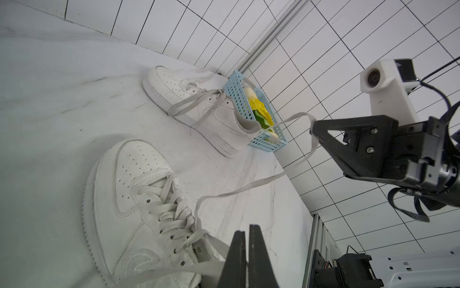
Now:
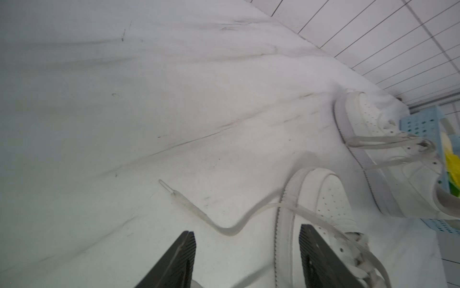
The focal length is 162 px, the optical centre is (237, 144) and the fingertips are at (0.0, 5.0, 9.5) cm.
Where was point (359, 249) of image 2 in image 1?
[169, 187]
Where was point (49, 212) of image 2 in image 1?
out of view
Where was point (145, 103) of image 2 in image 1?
out of view
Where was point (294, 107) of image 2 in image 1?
[78, 95]
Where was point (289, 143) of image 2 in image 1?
[81, 134]
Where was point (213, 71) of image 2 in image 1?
out of view
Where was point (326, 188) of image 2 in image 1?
[125, 156]
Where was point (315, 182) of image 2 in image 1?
[111, 156]
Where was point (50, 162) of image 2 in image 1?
out of view
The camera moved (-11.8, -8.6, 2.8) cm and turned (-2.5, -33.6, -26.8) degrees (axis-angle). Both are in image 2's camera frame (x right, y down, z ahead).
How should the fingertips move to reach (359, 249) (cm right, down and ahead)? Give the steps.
Match in image 1: (169, 187)
Lens distortion: small
Corrected for the turn = (169, 187) rotated by (2.5, 33.6, 26.8) degrees = (256, 165)
Shift in x = 256 - 359 = -103 px
Pixels from centre = 256 - 237 = 19 px
Depth = (focal length × move right - pixels from centre × move ahead) / shift = (162 × (-11.8) - 19 × 2.8) / (-103) = (-1911.6 - 53.2) / (-103) = -1964.8 / (-103) = 19.1 cm
Right of the camera ≈ 14.4 cm
Down from the camera ≈ 11.6 cm
From the fingertips = (right, down, depth) - fingertips = (14.4, 11.6, 19.1) - (0.0, 5.0, 9.5) = (14.4, 6.6, 9.6) cm
Is that point where the fingertips would close? no
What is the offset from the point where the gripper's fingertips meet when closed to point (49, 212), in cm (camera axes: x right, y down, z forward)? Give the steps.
Match in image 1: out of view, so can't triangulate
Estimated depth ≈ 13.0 cm
Right of the camera ≈ -15.3 cm
Down from the camera ≈ 5.1 cm
From the fingertips = (right, down, depth) - fingertips = (-15.3, 5.1, 13.0) - (0.0, 5.0, 9.5) = (-15.3, 0.1, 3.5) cm
Is that point where the fingertips would close? no
